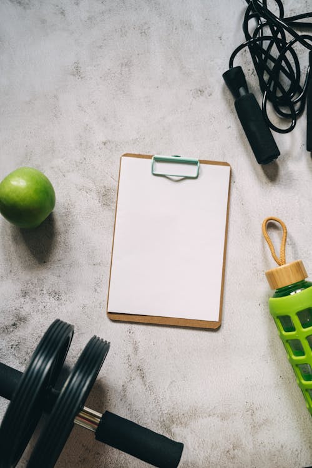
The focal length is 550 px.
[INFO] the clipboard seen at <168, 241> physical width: 15.3 centimeters
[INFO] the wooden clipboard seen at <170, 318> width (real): 15.2 centimeters
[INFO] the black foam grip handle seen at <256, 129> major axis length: 9.5 centimeters
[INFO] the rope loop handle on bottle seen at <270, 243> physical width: 2.7 centimeters
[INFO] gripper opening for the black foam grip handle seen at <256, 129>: 3.0 centimeters
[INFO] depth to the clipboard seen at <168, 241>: 75.1 centimeters
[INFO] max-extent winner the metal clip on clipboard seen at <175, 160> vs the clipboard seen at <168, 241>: the clipboard
